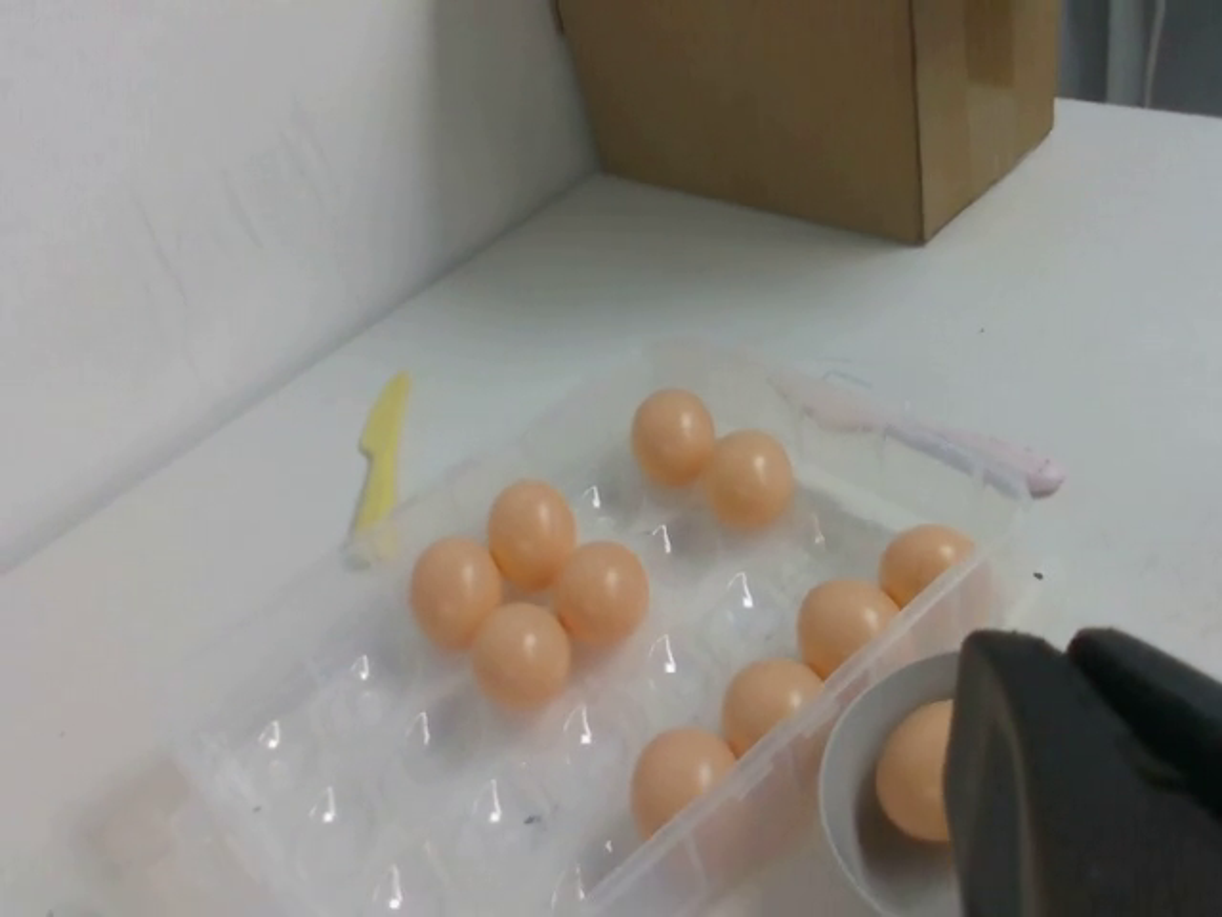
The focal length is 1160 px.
Input: For a two-finger grasp, how wide is the pale orange egg at pixel (455,577), in mm? A rough figure will do.
Output: The pale orange egg at pixel (455,577): about 40 millimetres.
Input: In this picture, how far from the camera is the pale orange egg at pixel (455,577), in mm? A rough figure will do.
Output: About 513 millimetres.
